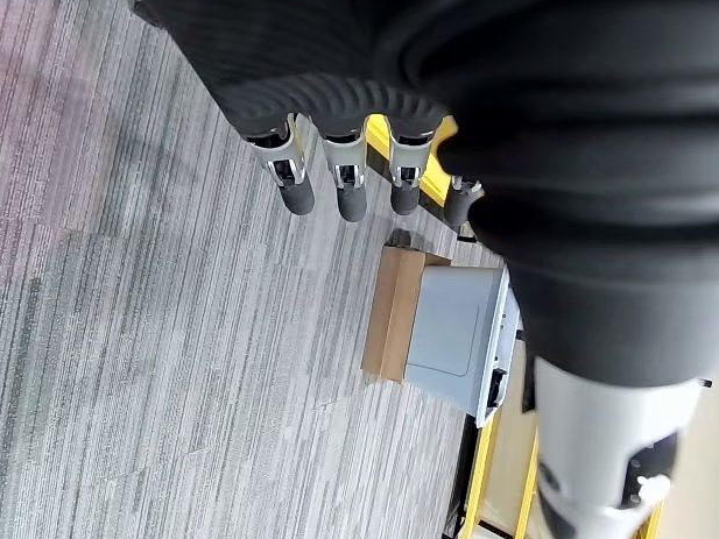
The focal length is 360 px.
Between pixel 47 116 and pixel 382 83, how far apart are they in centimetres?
47.9

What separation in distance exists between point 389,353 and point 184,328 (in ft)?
1.805

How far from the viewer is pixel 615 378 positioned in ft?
0.188

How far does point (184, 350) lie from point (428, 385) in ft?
1.846

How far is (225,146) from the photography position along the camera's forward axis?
0.568m

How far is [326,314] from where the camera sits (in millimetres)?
847

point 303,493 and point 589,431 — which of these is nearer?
point 589,431

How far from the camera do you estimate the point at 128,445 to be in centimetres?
53.1

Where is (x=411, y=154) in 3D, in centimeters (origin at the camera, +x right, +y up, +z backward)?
(2.2, 4.9, -15.6)

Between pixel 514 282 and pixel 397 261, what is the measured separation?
0.919 metres

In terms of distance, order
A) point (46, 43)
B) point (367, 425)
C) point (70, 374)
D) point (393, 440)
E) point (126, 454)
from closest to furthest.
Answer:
point (46, 43), point (70, 374), point (126, 454), point (367, 425), point (393, 440)

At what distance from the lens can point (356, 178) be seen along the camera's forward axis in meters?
0.171

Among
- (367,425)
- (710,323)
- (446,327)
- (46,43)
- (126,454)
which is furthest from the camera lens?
(367,425)

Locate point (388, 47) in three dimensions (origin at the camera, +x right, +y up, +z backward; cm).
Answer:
(0.5, 3.6, -6.2)

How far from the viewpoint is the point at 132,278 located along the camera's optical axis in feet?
1.633

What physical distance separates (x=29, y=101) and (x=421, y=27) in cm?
49.4

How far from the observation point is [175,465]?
1.976 feet

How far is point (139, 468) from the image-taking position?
55.0 centimetres

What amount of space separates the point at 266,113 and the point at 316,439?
94.4 centimetres

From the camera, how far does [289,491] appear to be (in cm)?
86.5

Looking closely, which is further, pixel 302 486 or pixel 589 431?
pixel 302 486

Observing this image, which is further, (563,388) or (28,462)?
(28,462)

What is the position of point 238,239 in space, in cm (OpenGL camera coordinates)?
(-20.2, 5.0, -61.9)
